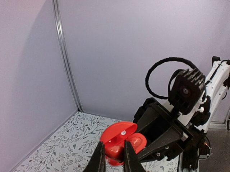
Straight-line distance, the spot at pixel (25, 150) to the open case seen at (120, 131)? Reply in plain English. The spot at pixel (25, 150) and the open case seen at (120, 131) are 71.1 centimeters apart.
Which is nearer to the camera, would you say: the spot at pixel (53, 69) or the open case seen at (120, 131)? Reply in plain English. Of the spot at pixel (53, 69) and the open case seen at (120, 131), the lower depth value goes to the open case seen at (120, 131).
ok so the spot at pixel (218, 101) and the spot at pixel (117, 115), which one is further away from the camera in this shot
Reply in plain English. Between the spot at pixel (218, 101) and the spot at pixel (117, 115), the one lying at greater depth is the spot at pixel (117, 115).
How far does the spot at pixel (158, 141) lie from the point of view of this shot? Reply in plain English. The range from the camera to the spot at pixel (158, 141) is 13.1 centimeters.
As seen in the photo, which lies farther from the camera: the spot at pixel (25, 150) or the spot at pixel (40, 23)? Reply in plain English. Out of the spot at pixel (25, 150) and the spot at pixel (40, 23), the one further from the camera is the spot at pixel (40, 23).
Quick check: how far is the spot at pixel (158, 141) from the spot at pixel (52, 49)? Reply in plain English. The spot at pixel (158, 141) and the spot at pixel (52, 49) are 76.7 centimeters apart.
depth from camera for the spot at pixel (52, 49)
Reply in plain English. Along the camera's viewing axis, the spot at pixel (52, 49) is 68.7 centimeters out.
